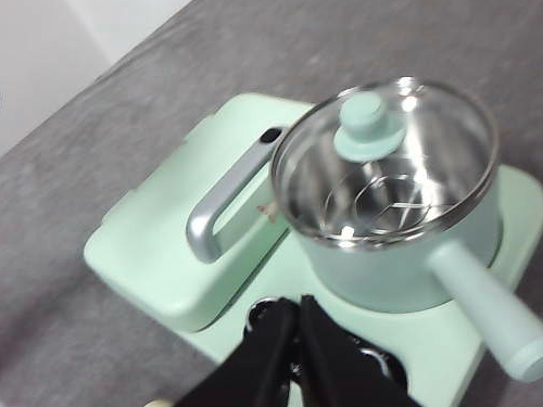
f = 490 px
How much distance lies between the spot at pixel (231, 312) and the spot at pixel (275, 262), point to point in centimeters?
5.5 centimeters.
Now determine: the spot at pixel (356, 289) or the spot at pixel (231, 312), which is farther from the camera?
The spot at pixel (231, 312).
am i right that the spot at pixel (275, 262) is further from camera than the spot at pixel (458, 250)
Yes.
